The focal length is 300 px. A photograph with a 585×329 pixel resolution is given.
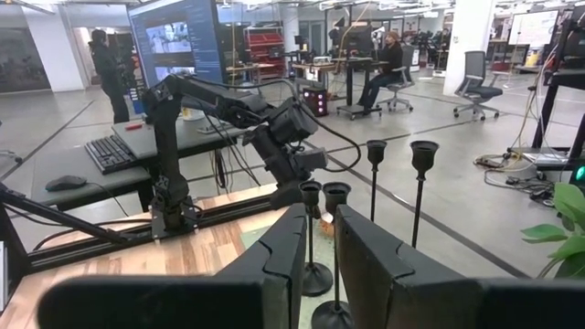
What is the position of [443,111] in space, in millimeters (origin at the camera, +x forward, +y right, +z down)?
(5282, 2709, -982)

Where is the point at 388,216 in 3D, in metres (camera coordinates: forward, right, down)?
(2.424, 0.783, 0.410)

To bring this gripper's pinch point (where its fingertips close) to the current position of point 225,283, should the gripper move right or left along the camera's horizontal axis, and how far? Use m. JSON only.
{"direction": "left", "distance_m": 0.018}

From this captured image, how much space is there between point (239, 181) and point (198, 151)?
167.2 centimetres

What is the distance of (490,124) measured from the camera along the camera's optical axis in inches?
177.00

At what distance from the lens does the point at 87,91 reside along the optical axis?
556.5 cm

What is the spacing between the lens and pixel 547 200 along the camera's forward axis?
8.262ft

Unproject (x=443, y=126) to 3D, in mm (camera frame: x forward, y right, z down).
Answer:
(4481, 2297, -597)

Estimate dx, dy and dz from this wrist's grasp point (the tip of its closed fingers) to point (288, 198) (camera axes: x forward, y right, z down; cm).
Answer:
(41.9, -1.7, 4.0)

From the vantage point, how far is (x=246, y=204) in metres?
0.96

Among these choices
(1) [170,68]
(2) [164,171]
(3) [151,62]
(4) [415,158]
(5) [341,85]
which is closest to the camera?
(4) [415,158]

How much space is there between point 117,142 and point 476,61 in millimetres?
5322

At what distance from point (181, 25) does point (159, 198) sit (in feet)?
2.11

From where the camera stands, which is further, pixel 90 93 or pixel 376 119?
pixel 90 93

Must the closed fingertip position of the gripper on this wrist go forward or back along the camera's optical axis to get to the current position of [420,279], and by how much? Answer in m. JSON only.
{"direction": "back", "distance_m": 0.051}

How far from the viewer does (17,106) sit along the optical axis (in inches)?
197.23

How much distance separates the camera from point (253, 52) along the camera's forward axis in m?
5.29

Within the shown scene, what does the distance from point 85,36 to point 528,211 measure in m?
6.62

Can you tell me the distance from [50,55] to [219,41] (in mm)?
5790

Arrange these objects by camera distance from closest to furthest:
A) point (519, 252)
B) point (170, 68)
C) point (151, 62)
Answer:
point (170, 68)
point (151, 62)
point (519, 252)

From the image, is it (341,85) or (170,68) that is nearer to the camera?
(170,68)

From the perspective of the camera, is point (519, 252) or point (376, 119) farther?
point (376, 119)

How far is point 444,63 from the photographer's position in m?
5.57

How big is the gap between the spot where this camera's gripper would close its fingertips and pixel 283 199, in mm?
420

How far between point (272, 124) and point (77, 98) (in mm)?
6207

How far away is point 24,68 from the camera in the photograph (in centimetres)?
491.9

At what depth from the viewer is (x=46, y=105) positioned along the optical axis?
5030 mm
